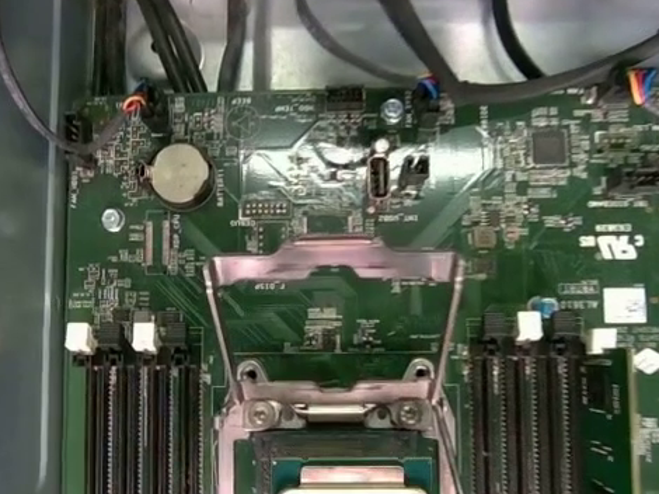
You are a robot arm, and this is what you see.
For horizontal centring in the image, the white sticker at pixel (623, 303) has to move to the left.
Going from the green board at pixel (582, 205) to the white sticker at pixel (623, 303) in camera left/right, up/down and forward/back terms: 12 millimeters to the right, 32 millimeters down and 3 millimeters back.
